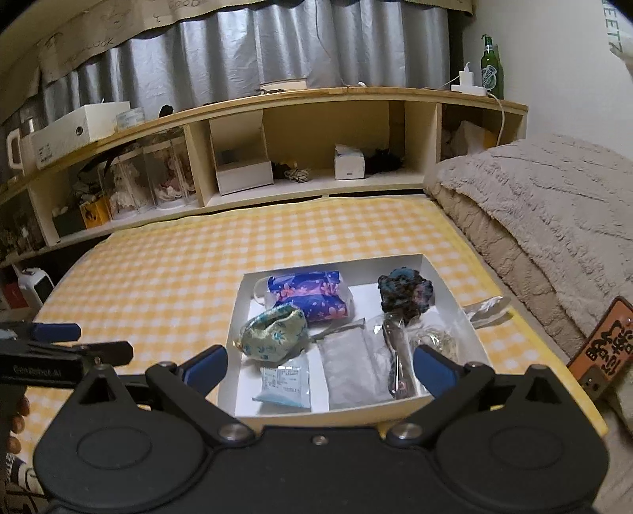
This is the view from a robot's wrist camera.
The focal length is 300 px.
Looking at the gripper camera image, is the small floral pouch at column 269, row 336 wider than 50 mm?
yes
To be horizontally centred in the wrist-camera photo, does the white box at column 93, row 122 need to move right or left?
right
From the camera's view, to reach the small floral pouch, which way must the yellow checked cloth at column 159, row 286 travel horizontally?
right
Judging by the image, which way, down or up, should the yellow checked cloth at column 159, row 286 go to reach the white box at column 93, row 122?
up
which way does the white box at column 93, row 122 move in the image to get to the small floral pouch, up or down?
down
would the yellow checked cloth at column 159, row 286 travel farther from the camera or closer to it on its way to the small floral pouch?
closer
